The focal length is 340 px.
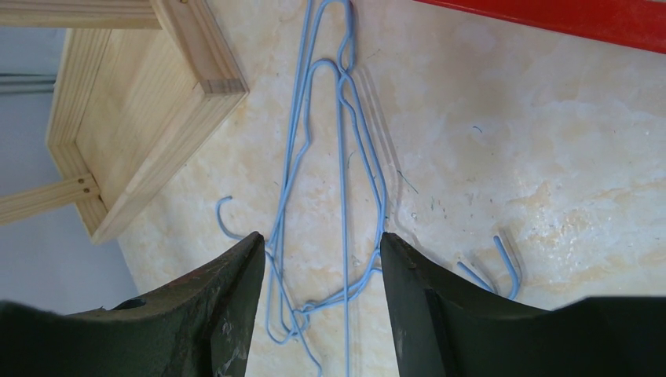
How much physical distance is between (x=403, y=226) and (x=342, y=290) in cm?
10.9

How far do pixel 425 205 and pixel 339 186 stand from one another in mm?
82

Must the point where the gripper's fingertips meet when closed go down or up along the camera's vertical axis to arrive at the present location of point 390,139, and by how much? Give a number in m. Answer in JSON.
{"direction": "up", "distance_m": 0.060}

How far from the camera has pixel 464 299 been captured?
3.03 inches

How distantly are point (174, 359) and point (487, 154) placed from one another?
216 mm

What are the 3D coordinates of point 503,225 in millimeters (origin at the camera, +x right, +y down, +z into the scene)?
(116, 23, 230)

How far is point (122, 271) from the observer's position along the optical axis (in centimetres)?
78.0

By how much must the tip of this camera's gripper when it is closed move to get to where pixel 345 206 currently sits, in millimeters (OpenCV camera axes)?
(15, -7, 157)

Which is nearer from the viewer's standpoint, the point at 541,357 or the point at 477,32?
the point at 541,357

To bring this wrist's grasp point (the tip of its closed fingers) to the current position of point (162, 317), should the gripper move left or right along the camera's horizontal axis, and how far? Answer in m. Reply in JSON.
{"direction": "left", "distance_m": 0.026}

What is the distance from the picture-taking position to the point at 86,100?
57.2 cm

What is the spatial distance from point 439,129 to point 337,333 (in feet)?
0.82

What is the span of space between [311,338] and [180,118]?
0.942ft

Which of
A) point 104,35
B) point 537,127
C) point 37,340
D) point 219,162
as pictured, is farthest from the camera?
point 104,35

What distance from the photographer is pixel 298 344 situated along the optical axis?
1.388 feet

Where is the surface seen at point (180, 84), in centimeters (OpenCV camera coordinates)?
(-18.7, -13.0, 41.2)

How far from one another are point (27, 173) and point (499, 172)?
0.88 meters

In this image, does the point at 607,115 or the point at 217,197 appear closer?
the point at 607,115

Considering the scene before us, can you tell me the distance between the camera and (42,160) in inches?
28.10

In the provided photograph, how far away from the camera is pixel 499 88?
20.8cm

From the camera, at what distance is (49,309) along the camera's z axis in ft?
2.23

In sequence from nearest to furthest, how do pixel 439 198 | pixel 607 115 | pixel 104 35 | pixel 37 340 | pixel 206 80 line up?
pixel 37 340 → pixel 607 115 → pixel 439 198 → pixel 206 80 → pixel 104 35

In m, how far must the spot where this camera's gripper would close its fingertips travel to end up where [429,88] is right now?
0.14

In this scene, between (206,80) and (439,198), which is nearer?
(439,198)

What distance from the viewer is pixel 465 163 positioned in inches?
9.22

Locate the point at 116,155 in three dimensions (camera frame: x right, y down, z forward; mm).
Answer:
(-383, -62, 596)

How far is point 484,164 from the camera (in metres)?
0.23
